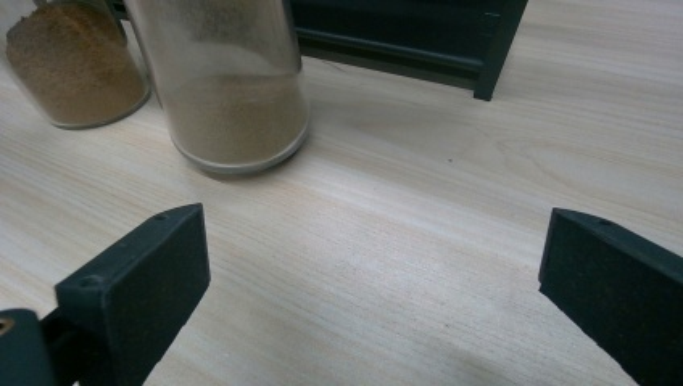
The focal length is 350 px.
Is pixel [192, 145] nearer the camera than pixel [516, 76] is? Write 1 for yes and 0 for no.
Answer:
1
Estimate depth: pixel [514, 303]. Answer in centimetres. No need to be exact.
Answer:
18 cm.
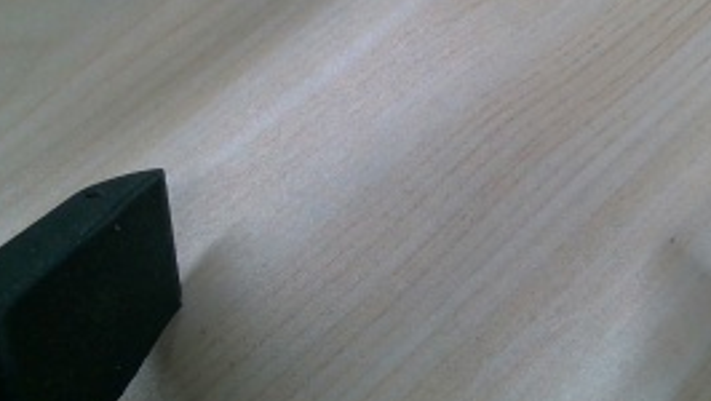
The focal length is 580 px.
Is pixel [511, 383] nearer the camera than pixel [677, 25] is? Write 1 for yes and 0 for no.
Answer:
1
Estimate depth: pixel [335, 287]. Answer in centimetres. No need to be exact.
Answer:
16 cm.
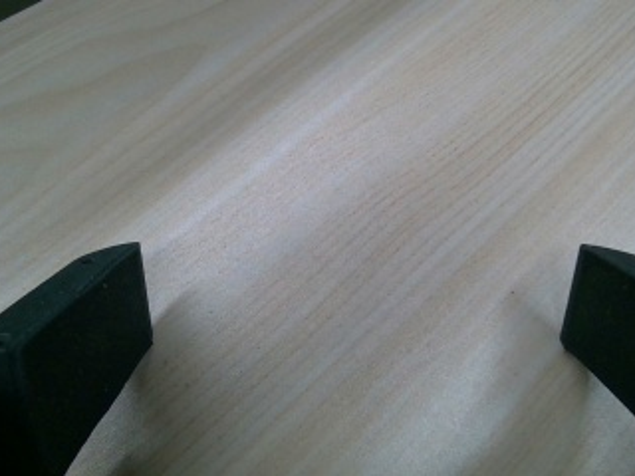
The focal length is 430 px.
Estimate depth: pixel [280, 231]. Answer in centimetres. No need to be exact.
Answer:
17 cm.
